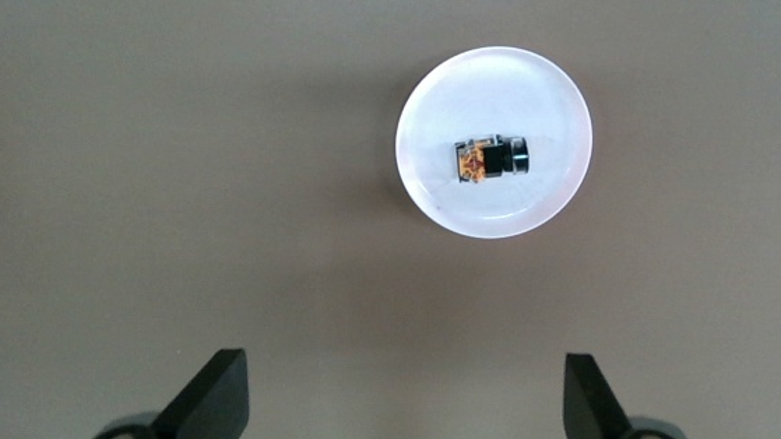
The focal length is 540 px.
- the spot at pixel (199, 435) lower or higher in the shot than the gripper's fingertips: lower
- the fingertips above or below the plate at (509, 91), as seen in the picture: below
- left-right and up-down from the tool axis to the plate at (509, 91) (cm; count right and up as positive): 7.4, 9.3
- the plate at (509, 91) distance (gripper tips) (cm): 37.9
